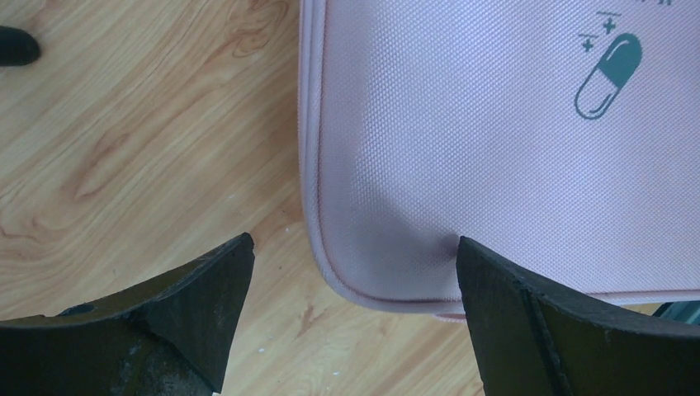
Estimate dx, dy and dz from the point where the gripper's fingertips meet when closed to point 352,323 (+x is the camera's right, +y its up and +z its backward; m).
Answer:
(-0.001, -0.067, -0.097)

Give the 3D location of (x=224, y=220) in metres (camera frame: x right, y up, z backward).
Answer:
(-0.083, -0.012, -0.225)

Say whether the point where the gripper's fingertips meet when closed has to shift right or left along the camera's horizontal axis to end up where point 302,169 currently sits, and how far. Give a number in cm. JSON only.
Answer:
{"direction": "left", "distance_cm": 1.9}

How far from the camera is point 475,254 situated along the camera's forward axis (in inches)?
4.99

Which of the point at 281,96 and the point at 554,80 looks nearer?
the point at 554,80

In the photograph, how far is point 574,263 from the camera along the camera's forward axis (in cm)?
15.9

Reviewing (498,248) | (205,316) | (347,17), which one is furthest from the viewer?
(498,248)

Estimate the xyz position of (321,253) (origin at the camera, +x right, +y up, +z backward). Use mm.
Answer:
(-14, -21, -144)

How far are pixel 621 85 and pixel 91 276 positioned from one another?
0.982 feet

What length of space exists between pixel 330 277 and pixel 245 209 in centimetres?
10.4

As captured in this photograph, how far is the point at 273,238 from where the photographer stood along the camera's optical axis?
0.232 m

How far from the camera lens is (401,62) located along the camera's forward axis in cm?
13.2

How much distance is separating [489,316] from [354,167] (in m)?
0.070

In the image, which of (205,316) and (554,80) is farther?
(554,80)

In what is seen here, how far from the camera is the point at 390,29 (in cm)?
12.9

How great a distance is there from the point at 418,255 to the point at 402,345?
5.30 inches

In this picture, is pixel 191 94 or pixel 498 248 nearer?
pixel 498 248

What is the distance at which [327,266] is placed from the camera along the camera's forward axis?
0.476 ft

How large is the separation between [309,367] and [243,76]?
7.73 inches

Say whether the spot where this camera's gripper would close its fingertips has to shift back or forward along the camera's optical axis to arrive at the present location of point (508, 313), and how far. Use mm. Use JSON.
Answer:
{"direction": "back", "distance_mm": 50}

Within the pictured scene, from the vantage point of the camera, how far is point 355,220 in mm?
141

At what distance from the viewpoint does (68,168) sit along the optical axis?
207 millimetres

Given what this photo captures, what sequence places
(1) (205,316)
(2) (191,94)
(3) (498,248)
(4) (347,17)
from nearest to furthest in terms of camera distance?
(1) (205,316)
(4) (347,17)
(3) (498,248)
(2) (191,94)

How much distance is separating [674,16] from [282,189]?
0.215 meters

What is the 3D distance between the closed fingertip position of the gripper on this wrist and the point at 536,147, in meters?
0.087

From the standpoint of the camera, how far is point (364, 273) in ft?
0.480

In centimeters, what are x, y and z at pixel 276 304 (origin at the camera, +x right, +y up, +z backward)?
(-5.3, -6.8, -23.6)
